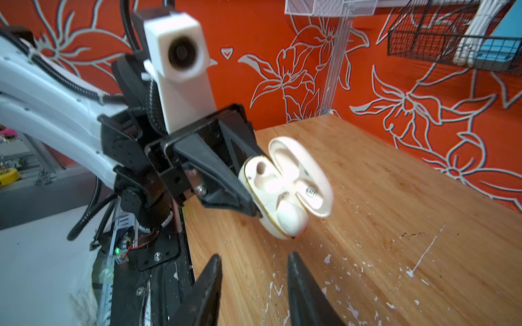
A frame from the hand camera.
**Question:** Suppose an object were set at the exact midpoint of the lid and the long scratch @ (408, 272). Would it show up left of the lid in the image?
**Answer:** no

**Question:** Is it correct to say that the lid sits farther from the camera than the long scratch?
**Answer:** no

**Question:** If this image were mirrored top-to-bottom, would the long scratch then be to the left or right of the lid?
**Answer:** right

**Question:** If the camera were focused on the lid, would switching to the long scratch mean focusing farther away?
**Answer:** yes

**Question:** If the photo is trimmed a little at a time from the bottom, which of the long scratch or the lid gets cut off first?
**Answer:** the long scratch

